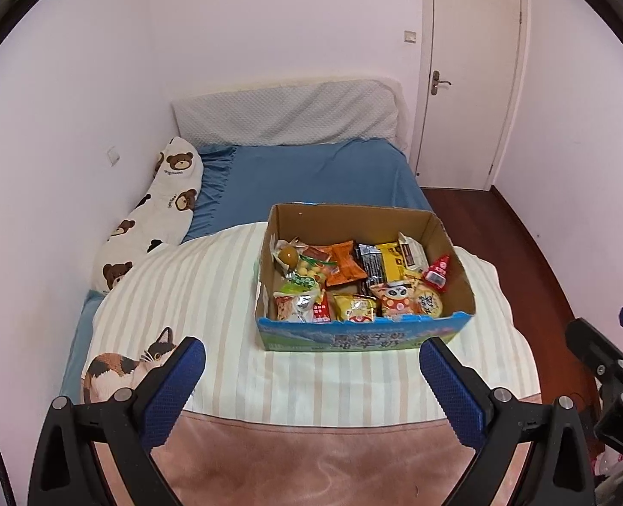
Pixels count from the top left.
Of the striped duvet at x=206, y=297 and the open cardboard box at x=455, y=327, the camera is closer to the open cardboard box.
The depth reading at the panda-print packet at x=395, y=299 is 41.1 centimetres.
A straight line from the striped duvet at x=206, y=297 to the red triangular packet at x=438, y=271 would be 44.2 centimetres long.
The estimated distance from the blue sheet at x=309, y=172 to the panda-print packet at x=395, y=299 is 116.0 centimetres.
